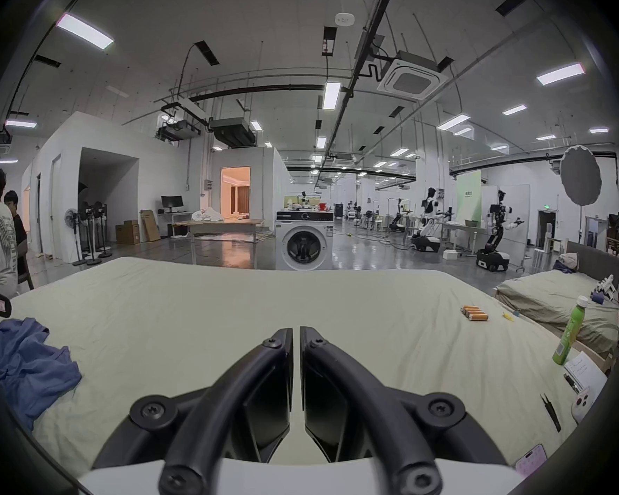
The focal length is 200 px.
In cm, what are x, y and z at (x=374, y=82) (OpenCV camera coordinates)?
(213.5, -514.7, 461.7)

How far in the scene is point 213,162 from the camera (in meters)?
6.24

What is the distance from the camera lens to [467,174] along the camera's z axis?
3.93m

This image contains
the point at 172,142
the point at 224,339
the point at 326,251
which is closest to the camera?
the point at 224,339

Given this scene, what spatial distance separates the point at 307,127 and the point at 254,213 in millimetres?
4552

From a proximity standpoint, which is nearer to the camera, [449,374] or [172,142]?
[449,374]

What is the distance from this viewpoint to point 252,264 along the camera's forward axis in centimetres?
292.6

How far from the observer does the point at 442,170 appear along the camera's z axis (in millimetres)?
5670

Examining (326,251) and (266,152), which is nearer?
(326,251)

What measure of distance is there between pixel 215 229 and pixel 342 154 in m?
7.07

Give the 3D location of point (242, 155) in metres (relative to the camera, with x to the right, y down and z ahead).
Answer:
(-2.336, -3.259, 6.247)

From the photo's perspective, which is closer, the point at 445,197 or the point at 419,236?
the point at 419,236

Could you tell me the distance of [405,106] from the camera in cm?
581.4

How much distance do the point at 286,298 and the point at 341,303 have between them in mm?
178

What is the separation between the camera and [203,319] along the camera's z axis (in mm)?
473

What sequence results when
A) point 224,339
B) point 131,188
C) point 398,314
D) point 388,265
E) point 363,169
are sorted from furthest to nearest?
point 363,169 → point 131,188 → point 388,265 → point 398,314 → point 224,339

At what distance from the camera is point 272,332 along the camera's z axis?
454mm

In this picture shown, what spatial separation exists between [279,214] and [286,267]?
549mm

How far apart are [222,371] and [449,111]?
933.3 centimetres

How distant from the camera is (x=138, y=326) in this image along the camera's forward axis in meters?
0.37

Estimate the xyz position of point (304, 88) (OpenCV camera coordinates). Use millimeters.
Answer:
(-79, -3559, 3505)

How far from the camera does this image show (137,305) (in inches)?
18.16

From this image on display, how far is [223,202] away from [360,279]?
7.21 metres
